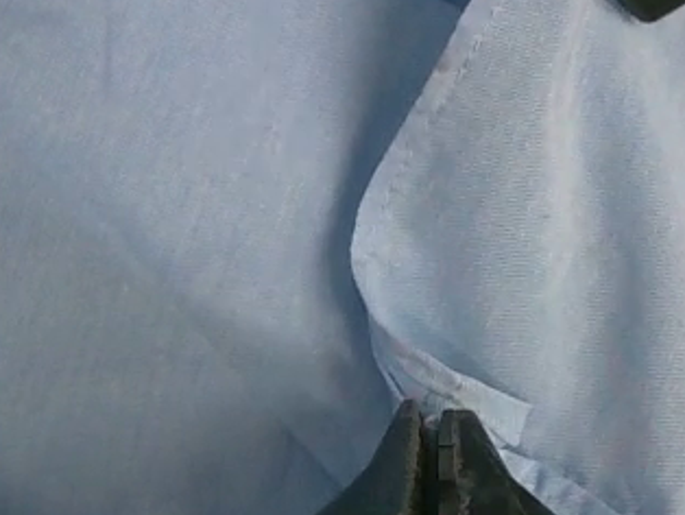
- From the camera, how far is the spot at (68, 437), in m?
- The spot at (68, 437) appears at a camera distance of 0.146 meters.
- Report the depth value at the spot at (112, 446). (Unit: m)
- The range from the camera to the spot at (112, 446) is 0.148 meters.
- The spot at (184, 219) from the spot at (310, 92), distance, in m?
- A string stretched from the spot at (184, 219) to the spot at (310, 92) would measure 0.031 meters.
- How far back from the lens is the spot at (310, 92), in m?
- From the viewpoint of this photo, the spot at (310, 92) is 0.154 meters away.
